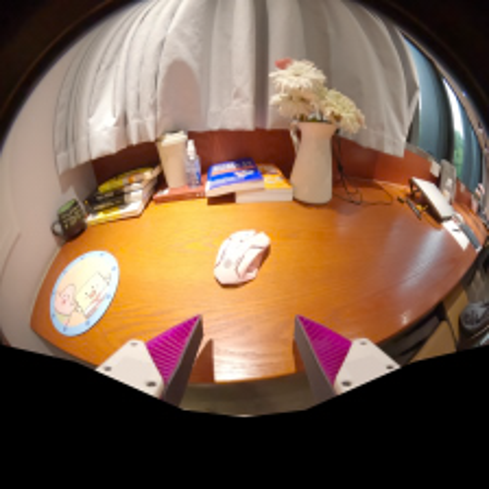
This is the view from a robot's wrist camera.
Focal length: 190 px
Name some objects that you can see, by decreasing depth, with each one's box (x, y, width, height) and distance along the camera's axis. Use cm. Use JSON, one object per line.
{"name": "red book", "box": [153, 175, 52, 28], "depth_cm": 49.3}
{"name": "blue book", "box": [205, 157, 59, 39], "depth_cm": 48.8}
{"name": "yellow book", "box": [236, 164, 57, 39], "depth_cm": 47.5}
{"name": "clear spray bottle", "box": [186, 140, 15, 48], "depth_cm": 46.4}
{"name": "yellow book", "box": [98, 166, 64, 26], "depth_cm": 45.3}
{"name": "white flower vase", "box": [290, 122, 46, 83], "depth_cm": 44.0}
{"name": "yellow book", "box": [85, 183, 70, 44], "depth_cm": 43.8}
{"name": "white paper cup", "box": [155, 131, 33, 57], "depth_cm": 43.3}
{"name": "white computer mouse", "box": [214, 229, 57, 55], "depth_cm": 28.1}

